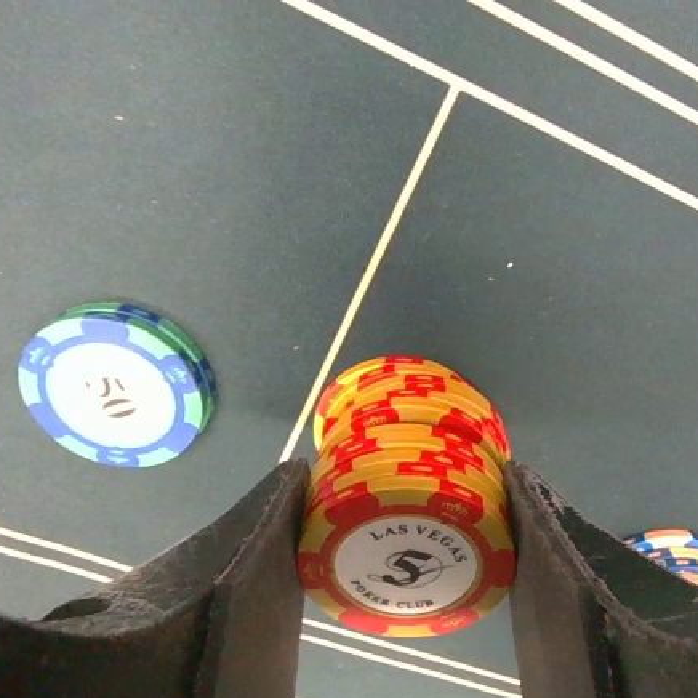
> How wide should I open the fingers to get around the teal poker chip @ column 111, row 393?
3.9 centimetres
> I want to know how far the teal poker chip @ column 111, row 393 is from the camera.
15.1 centimetres
